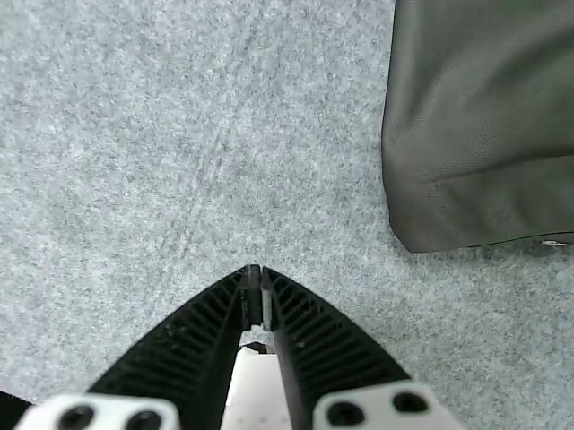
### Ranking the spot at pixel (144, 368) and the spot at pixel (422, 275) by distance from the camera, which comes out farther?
the spot at pixel (422, 275)

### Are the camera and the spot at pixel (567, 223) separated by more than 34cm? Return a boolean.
false

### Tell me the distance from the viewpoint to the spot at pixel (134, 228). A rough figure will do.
23cm

